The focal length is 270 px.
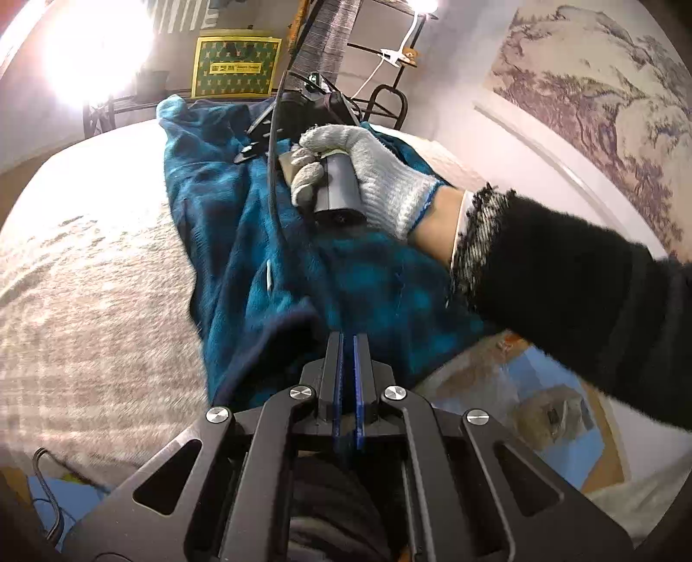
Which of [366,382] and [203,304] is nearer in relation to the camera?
[366,382]

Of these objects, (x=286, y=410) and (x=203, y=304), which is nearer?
(x=286, y=410)

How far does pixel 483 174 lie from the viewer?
118.3 centimetres

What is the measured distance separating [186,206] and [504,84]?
1437 millimetres

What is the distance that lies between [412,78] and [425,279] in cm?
181.9

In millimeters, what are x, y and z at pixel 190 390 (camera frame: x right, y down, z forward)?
(-116, 86, 163)

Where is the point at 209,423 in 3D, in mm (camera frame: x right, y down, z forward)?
(-40, 44, 63)

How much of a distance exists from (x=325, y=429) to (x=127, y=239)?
0.977 ft

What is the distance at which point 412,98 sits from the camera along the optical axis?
59.12 inches

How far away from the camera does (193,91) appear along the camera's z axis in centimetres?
71.3

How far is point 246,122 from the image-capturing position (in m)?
0.365

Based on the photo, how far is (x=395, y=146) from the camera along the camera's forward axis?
50.5 centimetres

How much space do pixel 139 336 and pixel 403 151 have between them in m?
0.535

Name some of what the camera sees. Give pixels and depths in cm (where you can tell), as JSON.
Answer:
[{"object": "black metal rack", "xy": [381, 104], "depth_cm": 138.3}, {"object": "printed pillow", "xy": [541, 389]}, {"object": "landscape painting", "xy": [606, 108]}, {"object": "beige patterned cover", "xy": [95, 277]}, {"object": "bright lamp", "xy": [95, 52]}]

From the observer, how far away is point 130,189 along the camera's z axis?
27.1 cm

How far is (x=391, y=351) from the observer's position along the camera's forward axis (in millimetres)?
208

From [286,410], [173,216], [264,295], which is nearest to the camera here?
[286,410]

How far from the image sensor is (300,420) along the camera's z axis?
7.4 cm
